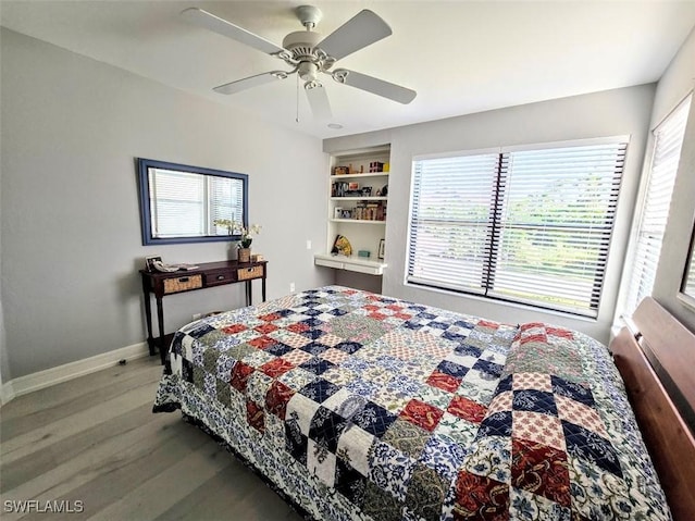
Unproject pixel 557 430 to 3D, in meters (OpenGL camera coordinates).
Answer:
(0.63, -0.51, -0.87)

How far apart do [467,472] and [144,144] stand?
3.23m

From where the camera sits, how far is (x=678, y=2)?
144 cm

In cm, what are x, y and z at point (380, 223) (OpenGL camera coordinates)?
(46, 52, -410)

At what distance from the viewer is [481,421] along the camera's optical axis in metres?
1.04

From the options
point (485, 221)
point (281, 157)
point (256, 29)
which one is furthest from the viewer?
point (281, 157)

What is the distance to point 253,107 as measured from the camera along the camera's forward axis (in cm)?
311

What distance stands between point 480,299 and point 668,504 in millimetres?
2462

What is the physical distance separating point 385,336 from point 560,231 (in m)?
2.15

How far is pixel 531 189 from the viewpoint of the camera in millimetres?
2853

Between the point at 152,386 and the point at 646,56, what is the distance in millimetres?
4215

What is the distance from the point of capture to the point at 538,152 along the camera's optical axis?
109 inches

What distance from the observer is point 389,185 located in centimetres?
376

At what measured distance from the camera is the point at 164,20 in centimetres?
175

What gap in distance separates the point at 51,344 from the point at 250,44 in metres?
2.64

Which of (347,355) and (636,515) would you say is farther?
(347,355)

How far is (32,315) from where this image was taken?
2175 mm

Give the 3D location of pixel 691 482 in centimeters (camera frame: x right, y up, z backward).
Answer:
(88, -57, -74)

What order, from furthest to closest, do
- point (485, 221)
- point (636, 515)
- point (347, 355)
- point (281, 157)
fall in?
point (281, 157)
point (485, 221)
point (347, 355)
point (636, 515)

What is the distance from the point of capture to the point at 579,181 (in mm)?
2627

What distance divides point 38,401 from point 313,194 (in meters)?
3.43

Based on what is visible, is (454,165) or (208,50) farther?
(454,165)

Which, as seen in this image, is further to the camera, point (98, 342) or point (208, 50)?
point (98, 342)
